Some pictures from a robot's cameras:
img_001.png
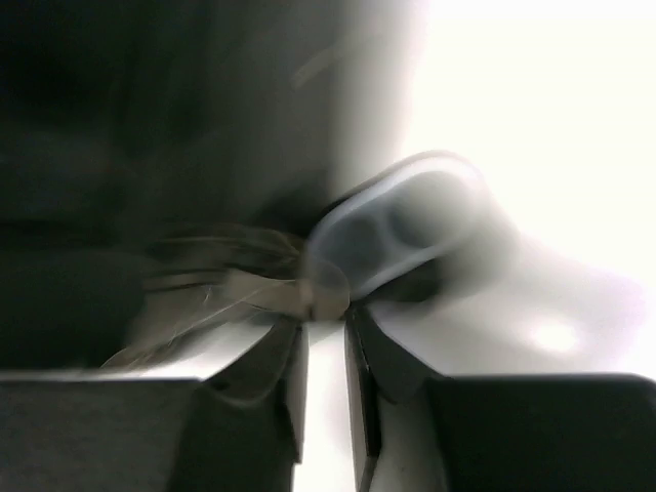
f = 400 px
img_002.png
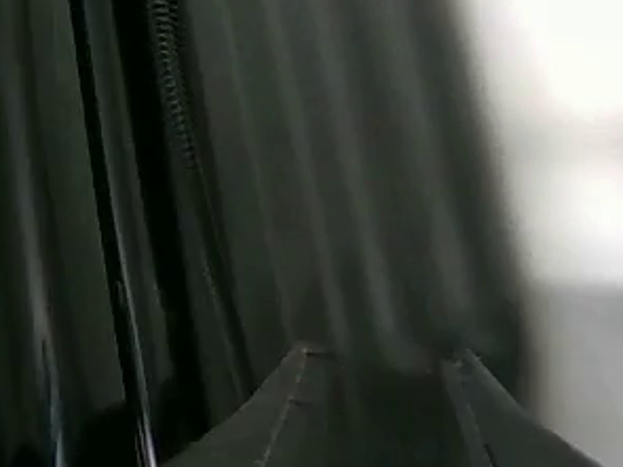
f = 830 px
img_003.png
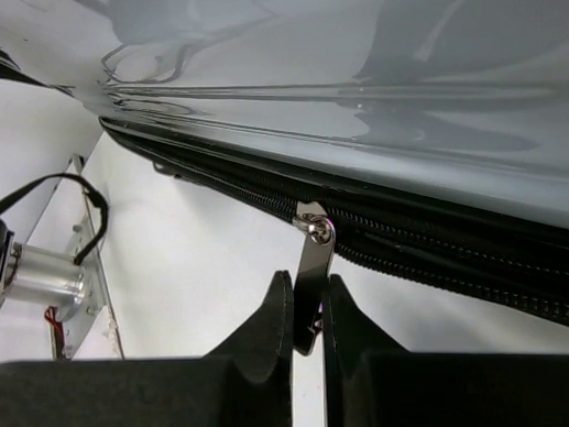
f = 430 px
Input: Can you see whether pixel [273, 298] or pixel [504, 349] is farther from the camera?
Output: pixel [504, 349]
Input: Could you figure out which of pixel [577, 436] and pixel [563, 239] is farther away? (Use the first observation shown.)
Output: pixel [563, 239]
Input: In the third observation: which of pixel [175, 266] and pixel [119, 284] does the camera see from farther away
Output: pixel [119, 284]
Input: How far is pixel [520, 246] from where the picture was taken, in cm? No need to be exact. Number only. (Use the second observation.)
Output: 22
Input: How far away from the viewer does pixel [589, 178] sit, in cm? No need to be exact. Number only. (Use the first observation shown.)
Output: 18
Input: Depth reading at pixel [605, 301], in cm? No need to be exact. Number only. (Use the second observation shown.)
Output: 21
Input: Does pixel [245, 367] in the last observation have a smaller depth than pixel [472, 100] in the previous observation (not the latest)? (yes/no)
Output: yes
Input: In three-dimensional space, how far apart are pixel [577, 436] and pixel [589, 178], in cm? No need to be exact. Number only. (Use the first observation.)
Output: 18
